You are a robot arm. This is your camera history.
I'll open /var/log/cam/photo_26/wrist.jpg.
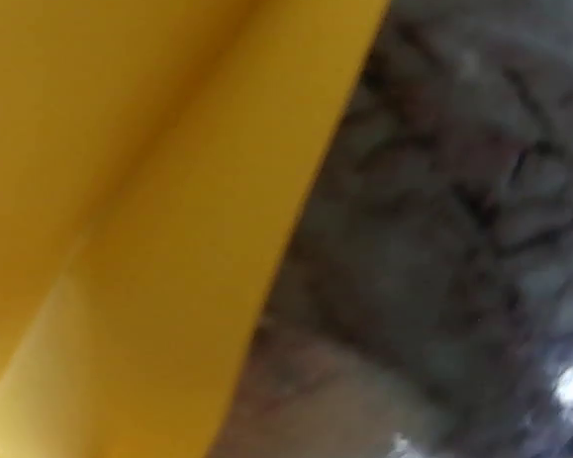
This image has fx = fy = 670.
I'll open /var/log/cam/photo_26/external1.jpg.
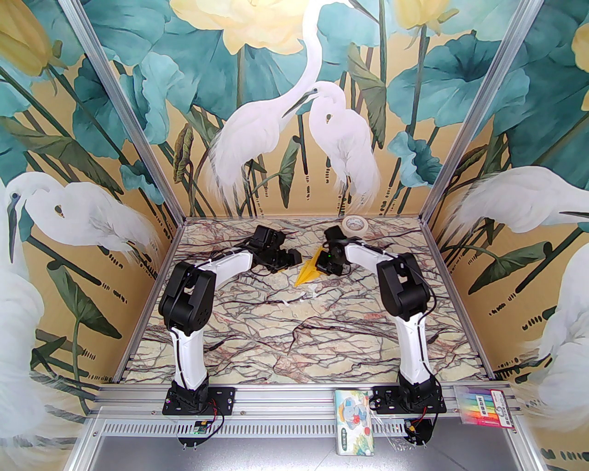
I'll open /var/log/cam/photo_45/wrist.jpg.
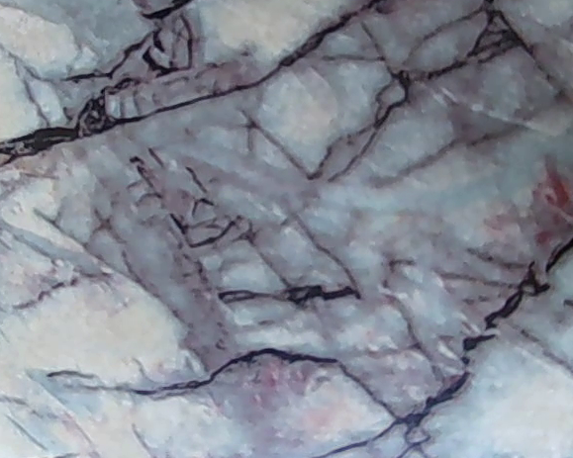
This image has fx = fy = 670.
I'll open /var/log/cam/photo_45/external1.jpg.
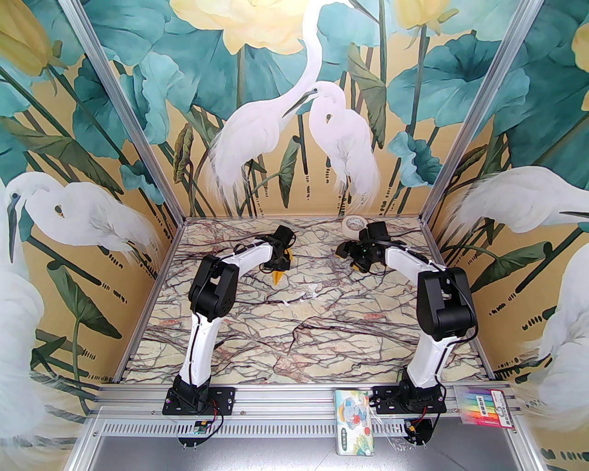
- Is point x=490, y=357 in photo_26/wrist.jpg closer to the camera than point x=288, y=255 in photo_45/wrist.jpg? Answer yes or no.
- Yes
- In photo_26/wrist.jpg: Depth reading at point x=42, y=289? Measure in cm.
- 8.5 centimeters
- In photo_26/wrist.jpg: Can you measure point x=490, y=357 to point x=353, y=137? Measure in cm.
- 3.3 centimeters
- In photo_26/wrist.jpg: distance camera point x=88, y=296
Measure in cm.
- 8.4 centimeters
